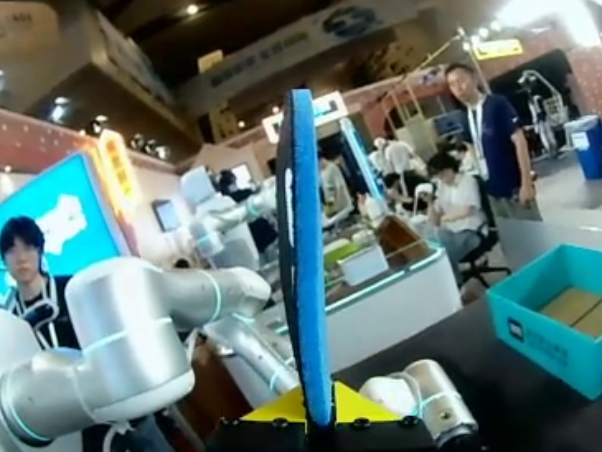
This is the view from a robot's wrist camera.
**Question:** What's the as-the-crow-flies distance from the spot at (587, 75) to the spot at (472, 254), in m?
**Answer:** That's roughly 4.76 metres.

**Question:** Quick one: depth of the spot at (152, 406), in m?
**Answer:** 0.33 metres or so.

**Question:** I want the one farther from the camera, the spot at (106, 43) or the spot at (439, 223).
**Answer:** Farther: the spot at (106, 43)

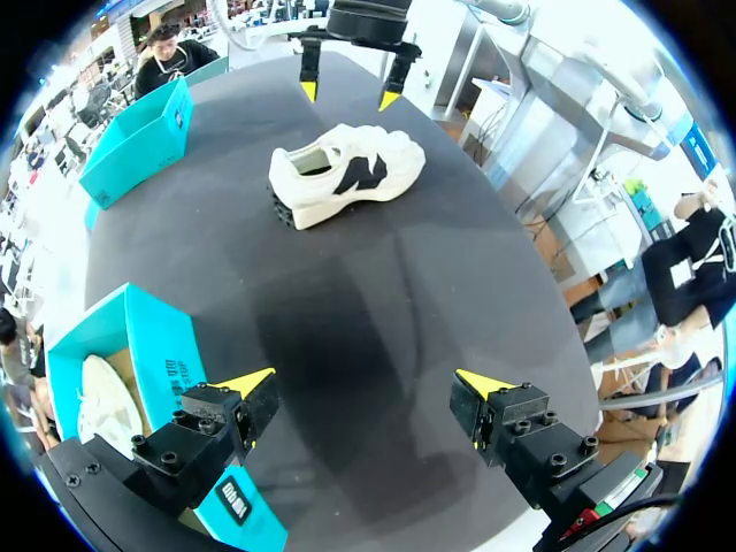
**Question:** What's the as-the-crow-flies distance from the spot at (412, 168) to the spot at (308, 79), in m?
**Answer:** That's roughly 0.24 metres.

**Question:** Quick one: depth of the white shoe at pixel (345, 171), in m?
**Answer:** 0.32 metres or so.

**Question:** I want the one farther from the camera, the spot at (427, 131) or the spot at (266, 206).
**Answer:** Farther: the spot at (427, 131)

